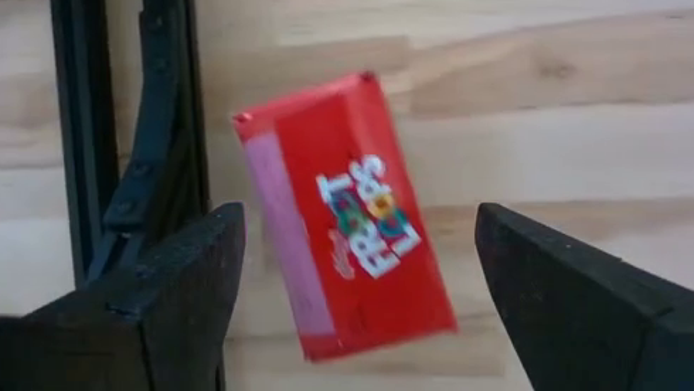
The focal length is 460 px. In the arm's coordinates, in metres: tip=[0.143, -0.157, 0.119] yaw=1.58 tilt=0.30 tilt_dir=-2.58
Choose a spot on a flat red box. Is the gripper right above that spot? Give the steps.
Flat red box: at (344, 218)
Going straight down, the gripper lands at: (371, 187)
Error right in the picture ≈ -0.008 m
Error up in the picture ≈ -0.011 m
Picture right, in the arm's axes = (cos(yaw), sin(yaw)) = (cos(1.58), sin(1.58)) = (-0.009, 1.000)
Picture up, in the arm's axes = (-sin(yaw), cos(yaw)) = (-1.000, -0.009)
Move = error right * picture right + error up * picture up = -0.008 * (-0.009, 1.000) + (-0.011) * (-1.000, -0.009) = (0.011, -0.008) m
Goal = tip + move = (0.143, -0.157) + (0.011, -0.008) = (0.154, -0.165) m
Distance to move = sqrt(0.011^2 + (-0.008)^2) = 0.014 m
Lined up (within 0.02 m)? 0.014 < 0.02, so yes
